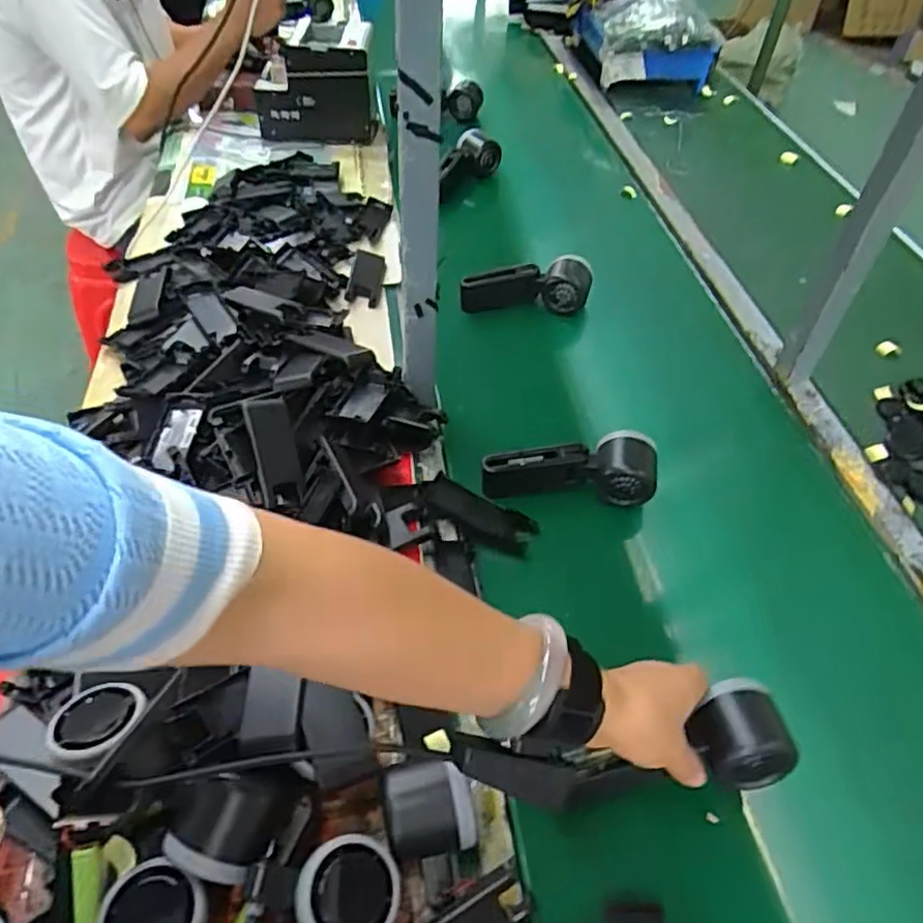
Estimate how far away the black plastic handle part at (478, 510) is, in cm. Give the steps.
Edges: (420, 488), (528, 543)
Real span ≈ 11.3 cm
Span in the image = sqrt((528 - 420)^2 + (543 - 488)^2) = 121 px
Focal length ≈ 680 px
Distance = focal length * real span / span in the image = 680 * 11.3 / 121 = 63.5 cm
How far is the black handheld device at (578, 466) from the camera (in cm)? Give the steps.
Edges: (481, 469), (658, 469)
Real span ≈ 16.7 cm
Span in the image = 658 - 481 = 177 px
Distance = focal length * real span / span in the image = 680 * 16.7 / 177 = 64.2 cm
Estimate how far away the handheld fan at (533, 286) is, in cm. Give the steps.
Edges: (459, 285), (591, 285)
Real span ≈ 16.6 cm
Span in the image = 591 - 459 = 132 px
Distance = focal length * real span / span in the image = 680 * 16.6 / 132 = 85.5 cm
